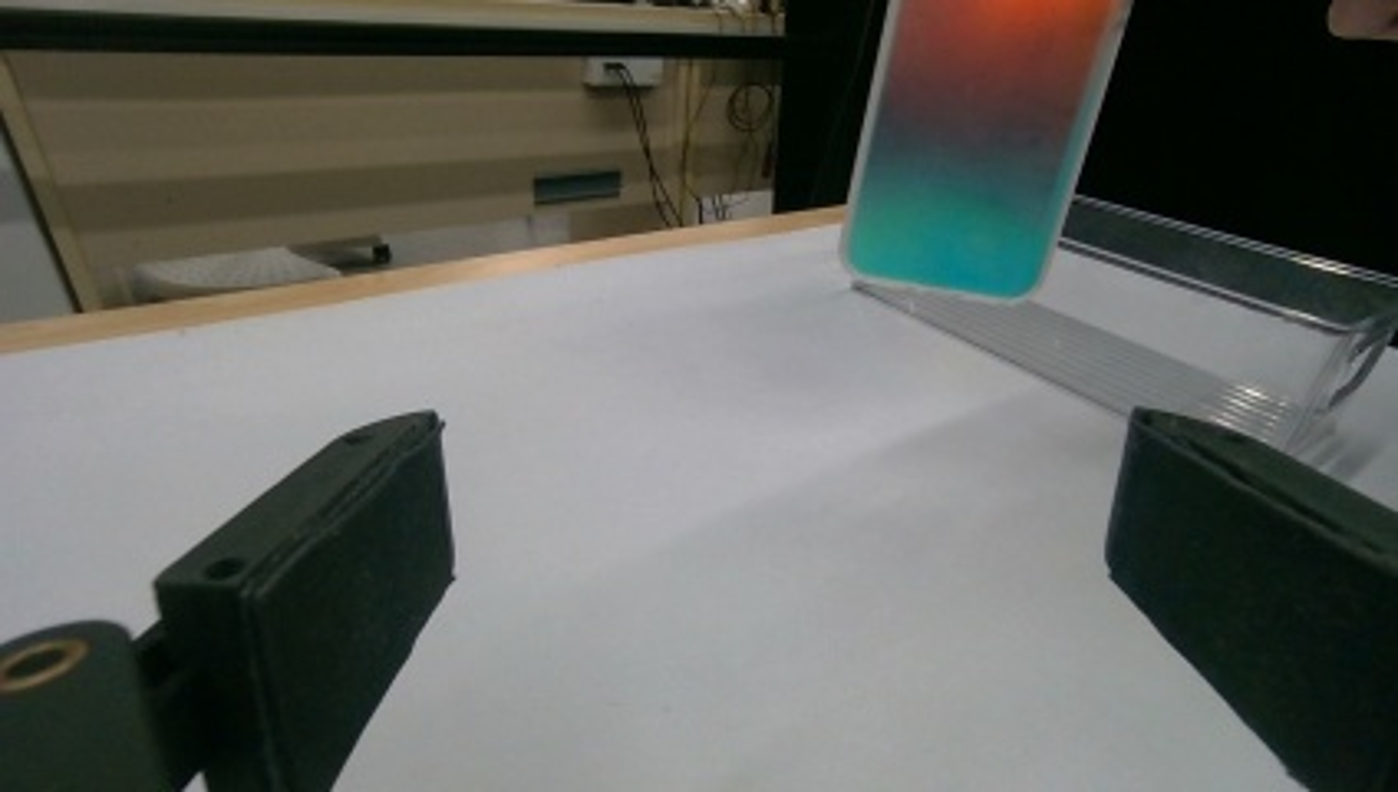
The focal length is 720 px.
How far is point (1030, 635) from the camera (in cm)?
22.1
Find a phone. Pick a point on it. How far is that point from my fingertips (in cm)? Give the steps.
Where the fingertips would meet: pixel (760, 443), depth ≈ 11.4 cm
Phone: pixel (994, 74), depth ≈ 22.0 cm
Forward = object depth − fingertip depth = 22.0 − 11.4 = 10.6 cm
Right of the fingertips ≈ 8.1 cm
Down from the fingertips ≈ -10.7 cm
Distance = √(forward² + right² + down²) = √(10.6² + 8.1² + (-10.7)²) = 17.1 cm
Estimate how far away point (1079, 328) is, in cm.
43.6
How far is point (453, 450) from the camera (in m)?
0.287
